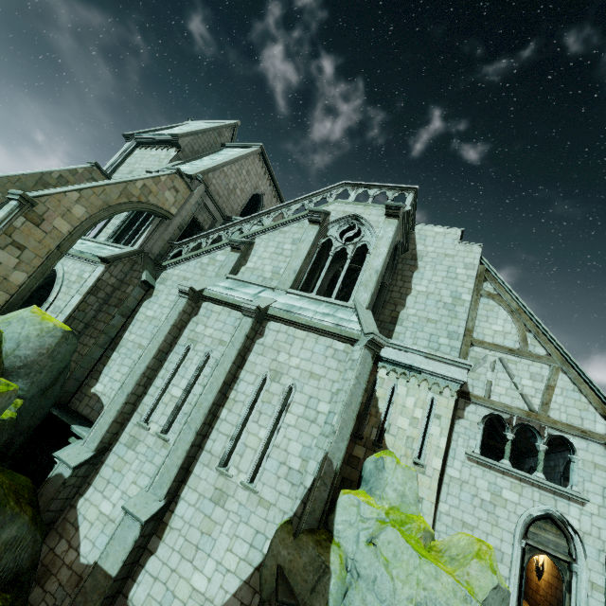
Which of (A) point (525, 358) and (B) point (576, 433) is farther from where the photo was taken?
(A) point (525, 358)

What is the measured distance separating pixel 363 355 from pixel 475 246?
9.33m

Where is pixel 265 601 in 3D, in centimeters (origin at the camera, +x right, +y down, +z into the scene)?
(-85, 675, 685)

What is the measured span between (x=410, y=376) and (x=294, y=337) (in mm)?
4977

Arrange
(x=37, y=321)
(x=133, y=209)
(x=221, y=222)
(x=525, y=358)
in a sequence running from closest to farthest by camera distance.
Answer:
(x=37, y=321) → (x=525, y=358) → (x=133, y=209) → (x=221, y=222)

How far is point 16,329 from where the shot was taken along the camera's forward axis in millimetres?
9742

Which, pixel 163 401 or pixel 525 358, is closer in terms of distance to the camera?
pixel 163 401

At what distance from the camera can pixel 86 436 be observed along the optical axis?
9844 mm

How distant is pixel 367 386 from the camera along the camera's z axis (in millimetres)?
12117

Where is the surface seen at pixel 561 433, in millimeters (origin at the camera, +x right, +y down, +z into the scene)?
(9068, 4559, 10609)

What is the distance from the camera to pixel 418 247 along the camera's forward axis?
1516cm

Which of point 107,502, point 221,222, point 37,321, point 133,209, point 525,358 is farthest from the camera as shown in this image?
point 221,222

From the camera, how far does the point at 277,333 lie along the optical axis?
10.6m

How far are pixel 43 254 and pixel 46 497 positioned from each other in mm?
8273

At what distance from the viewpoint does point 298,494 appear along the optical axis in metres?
7.93

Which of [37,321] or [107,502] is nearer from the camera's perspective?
[107,502]

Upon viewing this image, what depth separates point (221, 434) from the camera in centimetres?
936

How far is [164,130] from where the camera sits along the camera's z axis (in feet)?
76.7

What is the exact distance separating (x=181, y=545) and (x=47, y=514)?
4.21m

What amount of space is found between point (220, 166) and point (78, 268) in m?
9.55

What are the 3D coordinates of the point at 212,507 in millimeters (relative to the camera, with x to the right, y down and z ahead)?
(-2509, 5661, 8406)

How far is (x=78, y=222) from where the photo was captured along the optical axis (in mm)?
12219

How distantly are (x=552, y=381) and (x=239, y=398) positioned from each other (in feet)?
38.0
